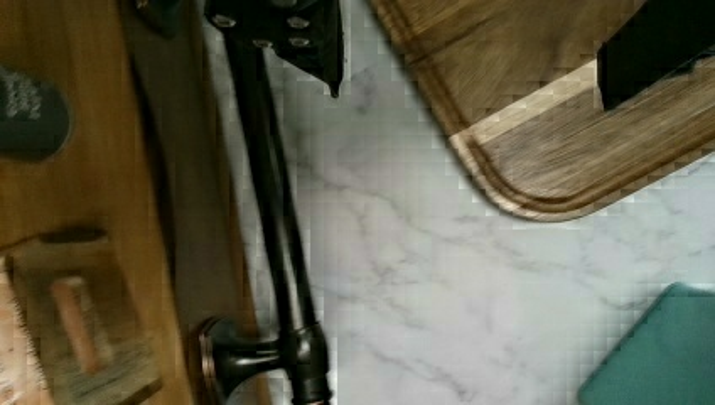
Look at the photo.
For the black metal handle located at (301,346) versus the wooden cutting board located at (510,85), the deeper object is the wooden cutting board.
